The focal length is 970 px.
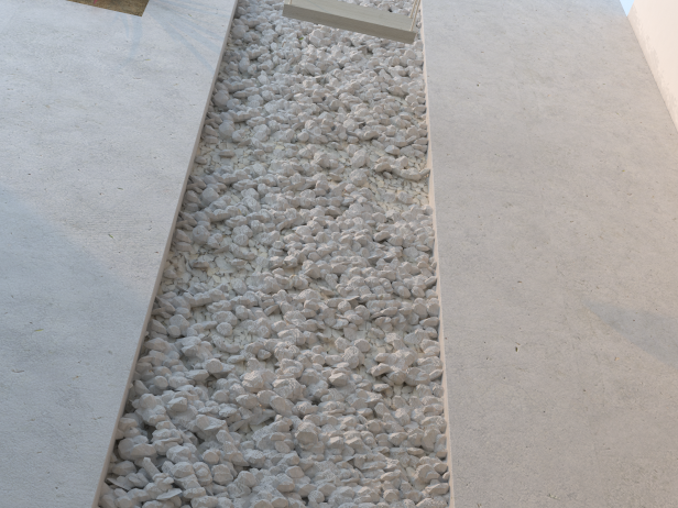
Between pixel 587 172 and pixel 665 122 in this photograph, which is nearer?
pixel 587 172

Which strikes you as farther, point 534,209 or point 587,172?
point 587,172

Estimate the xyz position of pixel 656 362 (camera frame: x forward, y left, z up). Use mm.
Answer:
(2969, -946, -327)

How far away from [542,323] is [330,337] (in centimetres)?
66

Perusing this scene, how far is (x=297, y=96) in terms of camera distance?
3.86 metres

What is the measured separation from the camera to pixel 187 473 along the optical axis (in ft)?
7.10

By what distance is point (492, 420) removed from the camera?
2589 millimetres

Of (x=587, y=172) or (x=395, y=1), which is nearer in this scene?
(x=587, y=172)

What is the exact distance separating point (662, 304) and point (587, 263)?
0.27m

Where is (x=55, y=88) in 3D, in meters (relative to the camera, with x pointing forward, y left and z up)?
(3.34, 0.96, 0.55)

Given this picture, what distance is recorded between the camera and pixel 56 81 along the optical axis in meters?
3.37

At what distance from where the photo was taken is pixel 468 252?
10.5 ft

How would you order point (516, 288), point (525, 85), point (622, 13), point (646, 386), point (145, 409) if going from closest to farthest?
1. point (145, 409)
2. point (646, 386)
3. point (516, 288)
4. point (525, 85)
5. point (622, 13)

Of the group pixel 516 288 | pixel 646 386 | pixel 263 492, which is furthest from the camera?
pixel 516 288

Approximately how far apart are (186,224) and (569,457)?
134 cm

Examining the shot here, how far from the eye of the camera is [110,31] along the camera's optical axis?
3.76m

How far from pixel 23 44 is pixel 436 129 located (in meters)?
1.54

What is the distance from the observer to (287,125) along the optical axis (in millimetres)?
3693

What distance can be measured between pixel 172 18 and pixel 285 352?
188 centimetres

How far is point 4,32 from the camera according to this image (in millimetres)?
3572

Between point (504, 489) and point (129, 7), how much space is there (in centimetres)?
258

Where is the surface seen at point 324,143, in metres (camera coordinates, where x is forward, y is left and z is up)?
(3.68, 0.06, 0.40)

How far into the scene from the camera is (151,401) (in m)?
2.33
